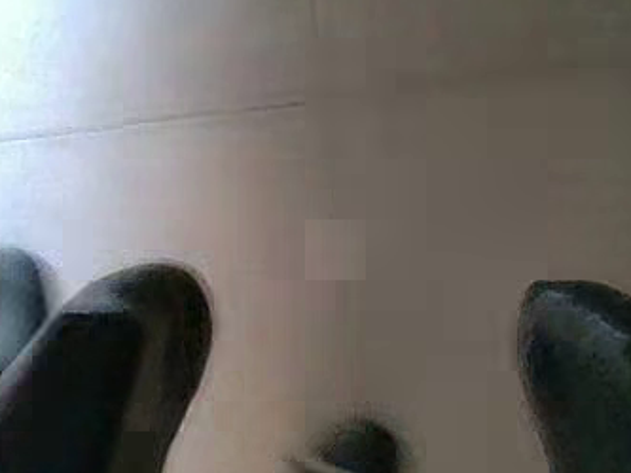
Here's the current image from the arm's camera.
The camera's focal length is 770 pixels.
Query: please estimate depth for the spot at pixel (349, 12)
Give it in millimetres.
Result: Estimated at 669 mm.
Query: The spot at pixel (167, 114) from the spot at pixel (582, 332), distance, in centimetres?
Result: I get 60.9 cm.
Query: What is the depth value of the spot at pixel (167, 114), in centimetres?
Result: 66.0 cm.
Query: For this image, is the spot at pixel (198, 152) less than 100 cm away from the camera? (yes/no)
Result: yes
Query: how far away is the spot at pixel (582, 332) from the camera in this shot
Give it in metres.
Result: Around 0.082 m.
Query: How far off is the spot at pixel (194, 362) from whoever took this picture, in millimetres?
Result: Approximately 97 mm.
